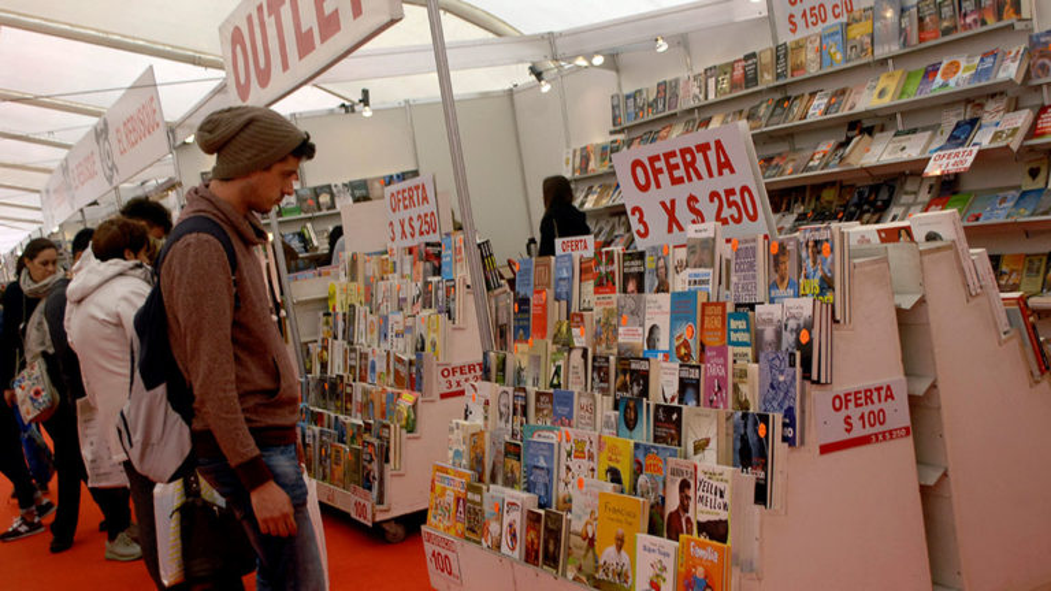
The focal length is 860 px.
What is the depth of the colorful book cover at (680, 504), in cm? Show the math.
Opposite edges: (679, 458), (677, 540)
Actual span ≈ 20.8 cm
Span in pixels = √((679 - 677)² + (540 - 458)²) = 82 px
Depth = focal length × actual span / span in pixels = 860 × 20.8 / 82 = 218.1 cm
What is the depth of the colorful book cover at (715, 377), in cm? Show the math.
Opposite edges: (717, 345), (715, 408)
Actual span ≈ 16.6 cm
Span in pixels = √((717 - 715)² + (408 - 345)²) = 63 px
Depth = focal length × actual span / span in pixels = 860 × 16.6 / 63 = 226.6 cm
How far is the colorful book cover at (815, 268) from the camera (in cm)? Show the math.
Opposite edges: (817, 225), (817, 299)
Actual span ≈ 18.9 cm
Span in pixels = 299 - 225 = 74 px
Depth = focal length × actual span / span in pixels = 860 × 18.9 / 74 = 219.6 cm
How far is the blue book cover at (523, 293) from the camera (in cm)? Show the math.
Opposite edges: (525, 257), (520, 340)
Actual span ≈ 28.5 cm
Span in pixels = √((525 - 520)² + (340 - 257)²) = 83 px
Depth = focal length × actual span / span in pixels = 860 × 28.5 / 83 = 295.3 cm
